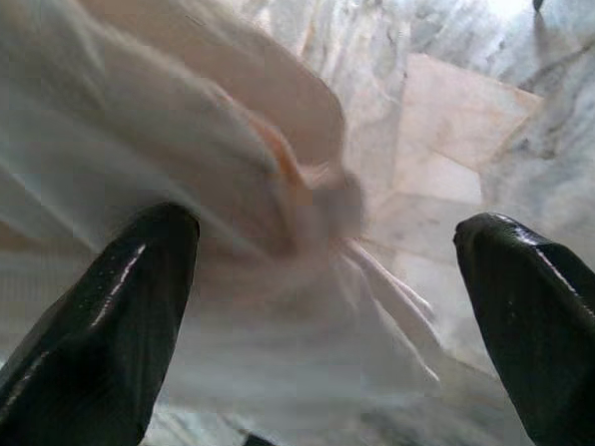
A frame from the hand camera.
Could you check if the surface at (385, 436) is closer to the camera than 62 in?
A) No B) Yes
B)
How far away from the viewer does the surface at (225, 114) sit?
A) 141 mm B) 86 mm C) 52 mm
B)
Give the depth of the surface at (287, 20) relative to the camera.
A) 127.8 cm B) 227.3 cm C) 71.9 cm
A)
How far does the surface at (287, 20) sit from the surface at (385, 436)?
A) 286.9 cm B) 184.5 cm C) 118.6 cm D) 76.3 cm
C)
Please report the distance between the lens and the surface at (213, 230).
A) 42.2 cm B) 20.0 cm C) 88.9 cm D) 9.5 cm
D)
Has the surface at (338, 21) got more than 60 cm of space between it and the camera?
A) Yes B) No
A)
